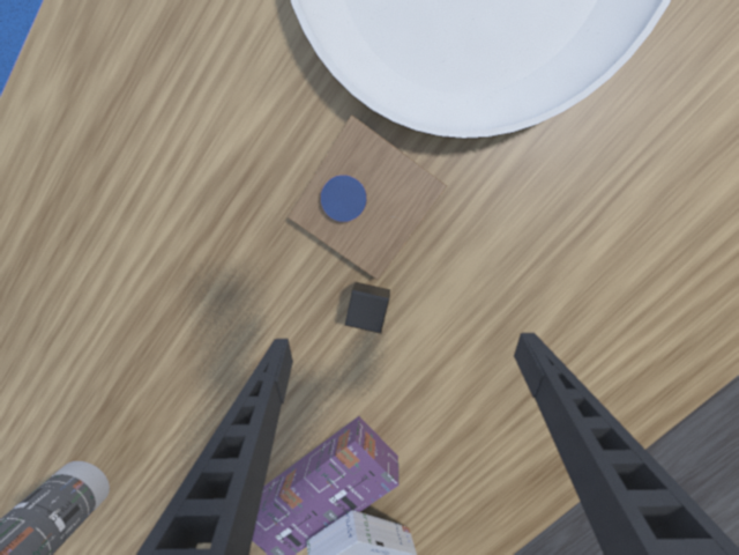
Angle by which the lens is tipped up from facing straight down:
14°
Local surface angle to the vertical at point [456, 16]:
90°
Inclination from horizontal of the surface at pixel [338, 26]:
28°
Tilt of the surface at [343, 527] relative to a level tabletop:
64°
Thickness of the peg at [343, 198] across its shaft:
1.1 in
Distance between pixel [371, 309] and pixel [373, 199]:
2.8 in
